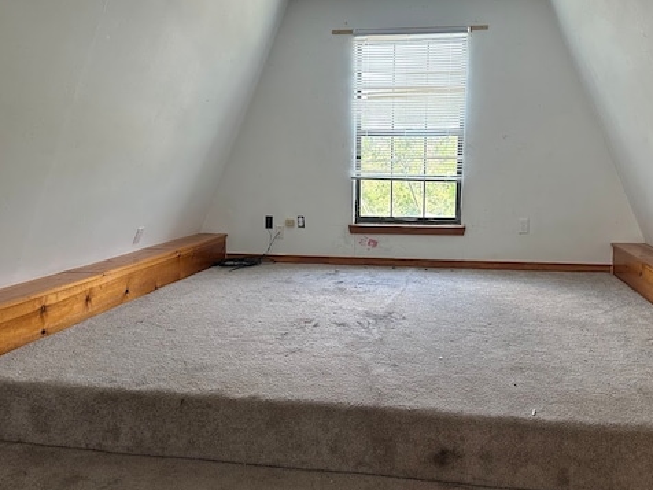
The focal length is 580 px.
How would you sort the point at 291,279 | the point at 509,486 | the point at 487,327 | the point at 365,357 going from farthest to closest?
the point at 291,279, the point at 487,327, the point at 365,357, the point at 509,486

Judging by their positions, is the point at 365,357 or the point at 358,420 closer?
the point at 358,420

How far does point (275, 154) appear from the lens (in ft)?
15.3

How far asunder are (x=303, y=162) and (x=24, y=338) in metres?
2.57

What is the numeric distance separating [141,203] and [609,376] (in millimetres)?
2824

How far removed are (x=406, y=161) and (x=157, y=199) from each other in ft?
6.17

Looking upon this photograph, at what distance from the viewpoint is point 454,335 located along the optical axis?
9.04ft

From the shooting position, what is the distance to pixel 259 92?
4630 mm

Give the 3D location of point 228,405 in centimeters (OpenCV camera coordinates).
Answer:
(-34, 55, 202)

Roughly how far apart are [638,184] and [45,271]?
357 centimetres

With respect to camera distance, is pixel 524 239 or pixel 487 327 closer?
pixel 487 327

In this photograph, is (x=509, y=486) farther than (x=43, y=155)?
No

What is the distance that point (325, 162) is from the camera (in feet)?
15.1

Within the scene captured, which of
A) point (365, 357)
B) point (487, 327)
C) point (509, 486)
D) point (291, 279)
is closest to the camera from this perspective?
point (509, 486)

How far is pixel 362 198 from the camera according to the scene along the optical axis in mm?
4646

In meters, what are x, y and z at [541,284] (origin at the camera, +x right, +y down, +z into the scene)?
(1.47, 0.27, 3.89)

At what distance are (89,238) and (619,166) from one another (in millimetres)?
3529

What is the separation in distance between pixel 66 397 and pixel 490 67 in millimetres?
3540

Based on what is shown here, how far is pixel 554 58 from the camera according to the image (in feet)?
13.6

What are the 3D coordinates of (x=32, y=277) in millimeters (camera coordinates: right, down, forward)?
(-1459, 163, 2946)

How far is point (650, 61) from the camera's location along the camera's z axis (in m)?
2.67

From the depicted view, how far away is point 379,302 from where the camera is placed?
11.2 feet

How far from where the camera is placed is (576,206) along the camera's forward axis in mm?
4247
